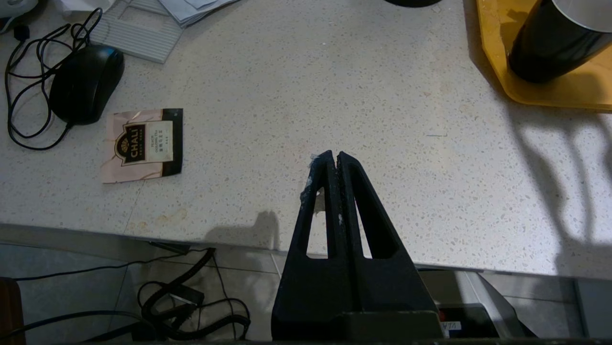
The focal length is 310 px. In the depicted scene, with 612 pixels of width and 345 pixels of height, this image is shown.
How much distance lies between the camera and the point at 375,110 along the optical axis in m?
0.391

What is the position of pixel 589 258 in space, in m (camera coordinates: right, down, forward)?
(0.296, 0.086, 0.327)

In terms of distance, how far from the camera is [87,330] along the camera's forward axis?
3.496ft

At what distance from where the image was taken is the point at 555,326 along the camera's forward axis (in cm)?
106.9

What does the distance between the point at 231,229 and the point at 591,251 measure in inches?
15.10

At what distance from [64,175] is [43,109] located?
0.327 feet

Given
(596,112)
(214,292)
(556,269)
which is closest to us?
(556,269)

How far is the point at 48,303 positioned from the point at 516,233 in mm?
1434

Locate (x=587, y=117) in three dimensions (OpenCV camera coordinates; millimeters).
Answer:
(348, -74, 388)

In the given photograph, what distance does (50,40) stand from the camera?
42.1 cm

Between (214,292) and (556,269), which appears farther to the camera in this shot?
(214,292)

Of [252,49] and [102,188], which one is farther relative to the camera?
[252,49]

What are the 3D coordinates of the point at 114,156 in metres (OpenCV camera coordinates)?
(-0.227, -0.024, 0.363)

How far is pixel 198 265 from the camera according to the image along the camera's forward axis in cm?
114.3

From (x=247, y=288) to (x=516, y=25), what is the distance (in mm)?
1055

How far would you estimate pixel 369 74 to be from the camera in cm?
41.1

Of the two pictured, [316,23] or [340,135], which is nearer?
[340,135]

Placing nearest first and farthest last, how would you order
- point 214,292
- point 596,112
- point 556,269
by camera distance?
point 556,269, point 596,112, point 214,292

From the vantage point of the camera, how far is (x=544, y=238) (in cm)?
33.4

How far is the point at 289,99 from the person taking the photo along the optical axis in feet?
1.301

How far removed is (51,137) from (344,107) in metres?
0.360

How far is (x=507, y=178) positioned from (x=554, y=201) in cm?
5.5

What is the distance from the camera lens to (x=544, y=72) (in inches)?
14.93
